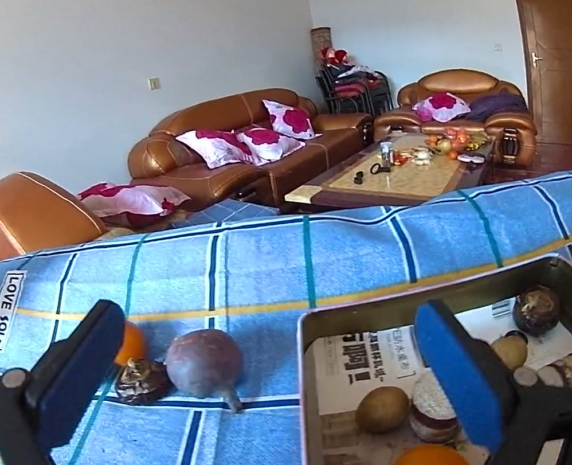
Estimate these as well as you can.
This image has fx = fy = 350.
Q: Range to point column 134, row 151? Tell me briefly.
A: The depth is 7.6 ft.
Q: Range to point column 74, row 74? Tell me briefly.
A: The depth is 6.2 ft.
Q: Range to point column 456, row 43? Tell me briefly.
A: The depth is 10.5 ft.
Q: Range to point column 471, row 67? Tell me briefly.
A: The depth is 10.6 ft.
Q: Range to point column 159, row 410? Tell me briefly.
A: The depth is 0.7 ft.
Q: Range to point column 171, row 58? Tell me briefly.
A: The depth is 8.2 ft.
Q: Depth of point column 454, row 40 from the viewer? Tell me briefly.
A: Approximately 10.5 ft.
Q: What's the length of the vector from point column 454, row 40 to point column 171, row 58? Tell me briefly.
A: approx 10.0 ft
